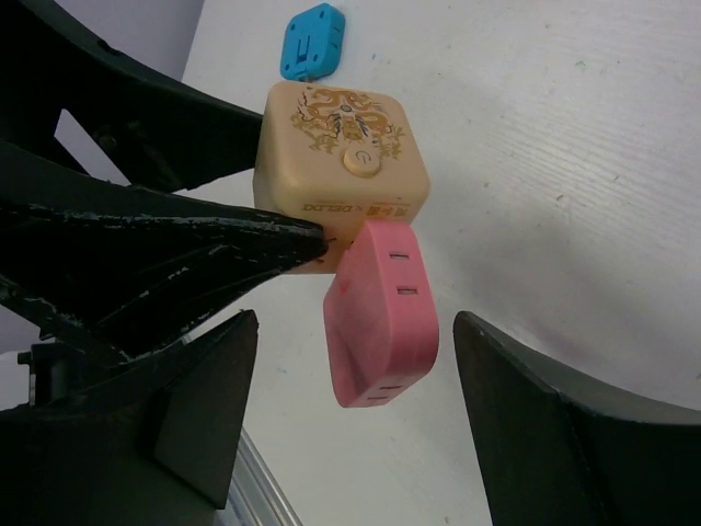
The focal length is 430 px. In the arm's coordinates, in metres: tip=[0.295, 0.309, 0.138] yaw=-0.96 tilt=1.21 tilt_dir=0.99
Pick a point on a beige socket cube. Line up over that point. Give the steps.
Beige socket cube: at (340, 163)
Going straight down, the gripper lands at: (355, 321)
Gap right in the picture ≈ 0.005 m (as if seen from straight overhead; perspective puts the point's pixel left of the landing spot)
Gap up in the picture ≈ 0.053 m
Picture right, in the arm's axes = (cos(yaw), sin(yaw)) = (cos(-0.96), sin(-0.96)) = (0.574, -0.819)
Picture up, in the arm's axes = (-sin(yaw), cos(yaw)) = (0.819, 0.574)
Move = gap right · picture right + gap up · picture up = 0.005 · (0.574, -0.819) + 0.053 · (0.819, 0.574) = (0.046, 0.026) m
Goal = tip + move = (0.295, 0.309) + (0.046, 0.026) = (0.341, 0.335) m
Distance to move = √(0.046² + 0.026²) = 0.053 m
Lined up before moving (within 0.02 m)? 0.053 ≥ 0.02, so no
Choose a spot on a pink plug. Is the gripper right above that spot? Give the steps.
Pink plug: at (380, 318)
Going straight down, the gripper lands at: (355, 321)
Gap right in the picture ≈ 0.017 m
Gap up in the picture ≈ 0.000 m
Picture right, in the arm's axes = (cos(yaw), sin(yaw)) = (cos(-0.96), sin(-0.96)) = (0.574, -0.819)
Picture up, in the arm's axes = (-sin(yaw), cos(yaw)) = (0.819, 0.574)
Move = gap right · picture right + gap up · picture up = 0.017 · (0.574, -0.819) + 0.000 · (0.819, 0.574) = (0.010, -0.014) m
Goal = tip + move = (0.295, 0.309) + (0.010, -0.014) = (0.305, 0.295) m
Distance to move = √(0.010² + (-0.014)²) = 0.017 m
Lined up (within 0.02 m)? 0.017 < 0.02, so yes
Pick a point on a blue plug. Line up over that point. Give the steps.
Blue plug: at (312, 43)
Going straight down, the gripper lands at: (355, 321)
Gap right in the picture ≈ -0.146 m
Gap up in the picture ≈ 0.241 m
Picture right, in the arm's axes = (cos(yaw), sin(yaw)) = (cos(-0.96), sin(-0.96)) = (0.574, -0.819)
Picture up, in the arm's axes = (-sin(yaw), cos(yaw)) = (0.819, 0.574)
Move = gap right · picture right + gap up · picture up = -0.146 · (0.574, -0.819) + 0.241 · (0.819, 0.574) = (0.114, 0.258) m
Goal = tip + move = (0.295, 0.309) + (0.114, 0.258) = (0.409, 0.567) m
Distance to move = √(0.114² + 0.258²) = 0.282 m
Lined up before moving (within 0.02 m)? 0.282 ≥ 0.02, so no
